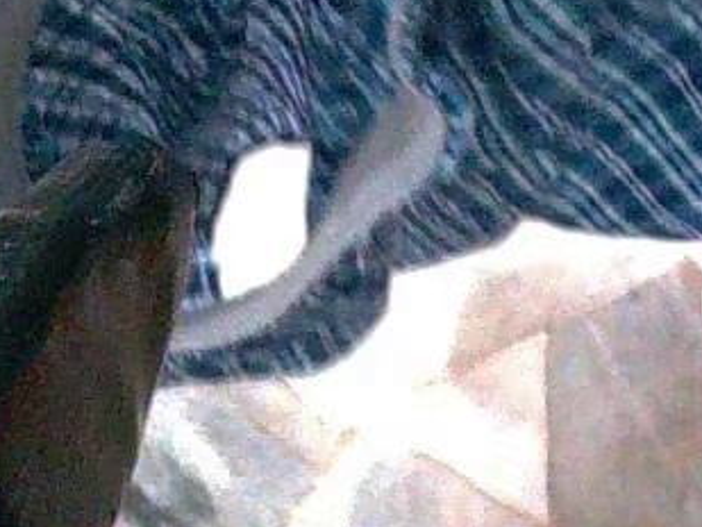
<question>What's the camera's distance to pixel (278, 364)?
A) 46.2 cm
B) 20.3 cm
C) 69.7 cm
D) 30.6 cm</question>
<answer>B</answer>
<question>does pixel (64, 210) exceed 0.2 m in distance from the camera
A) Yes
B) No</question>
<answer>B</answer>
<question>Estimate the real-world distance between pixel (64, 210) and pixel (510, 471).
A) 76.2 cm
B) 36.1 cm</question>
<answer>A</answer>
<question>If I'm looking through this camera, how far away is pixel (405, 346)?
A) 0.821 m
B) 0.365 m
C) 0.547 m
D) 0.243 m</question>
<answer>A</answer>
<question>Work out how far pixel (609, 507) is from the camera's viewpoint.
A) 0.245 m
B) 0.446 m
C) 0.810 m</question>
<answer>C</answer>
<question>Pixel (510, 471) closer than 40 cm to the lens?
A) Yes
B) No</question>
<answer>B</answer>
